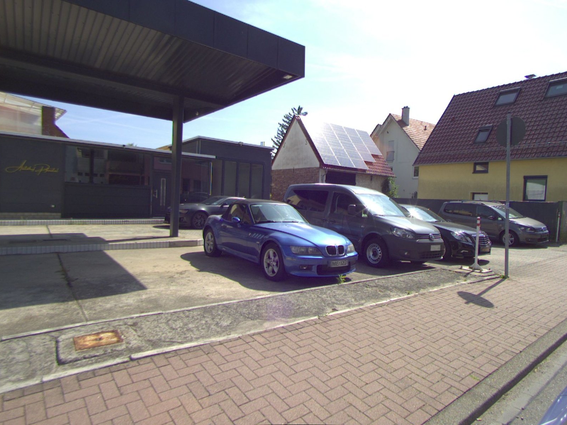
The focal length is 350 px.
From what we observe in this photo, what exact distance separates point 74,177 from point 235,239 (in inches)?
566

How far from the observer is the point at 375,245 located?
260 inches

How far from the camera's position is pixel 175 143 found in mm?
18965

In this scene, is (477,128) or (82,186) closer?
(82,186)

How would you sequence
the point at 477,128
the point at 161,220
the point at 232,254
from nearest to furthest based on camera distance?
the point at 232,254 → the point at 161,220 → the point at 477,128

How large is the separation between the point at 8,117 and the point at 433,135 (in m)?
23.6

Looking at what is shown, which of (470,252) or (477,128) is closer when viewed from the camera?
(470,252)

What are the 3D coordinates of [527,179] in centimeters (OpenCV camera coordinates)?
(1259, -167, 1763)

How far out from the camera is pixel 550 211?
14.2 m

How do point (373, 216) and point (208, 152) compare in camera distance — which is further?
point (208, 152)

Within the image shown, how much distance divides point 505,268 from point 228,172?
14.1 meters

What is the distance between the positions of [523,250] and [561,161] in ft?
26.6

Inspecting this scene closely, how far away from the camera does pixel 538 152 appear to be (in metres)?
17.3

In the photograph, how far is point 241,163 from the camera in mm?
19528

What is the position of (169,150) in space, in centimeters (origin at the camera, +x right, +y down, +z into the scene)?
(-622, -327, 1959)

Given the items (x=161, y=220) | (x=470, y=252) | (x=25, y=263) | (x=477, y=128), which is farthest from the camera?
(x=477, y=128)

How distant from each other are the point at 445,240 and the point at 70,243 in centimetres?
853

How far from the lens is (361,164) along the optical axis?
2782cm

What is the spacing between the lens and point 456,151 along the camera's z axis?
20527 mm

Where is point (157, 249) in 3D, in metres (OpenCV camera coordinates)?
(-2.93, 0.83, 8.32)

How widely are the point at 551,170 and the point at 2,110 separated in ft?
91.5

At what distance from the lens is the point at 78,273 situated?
18.7 feet

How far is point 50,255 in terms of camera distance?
7.11 metres
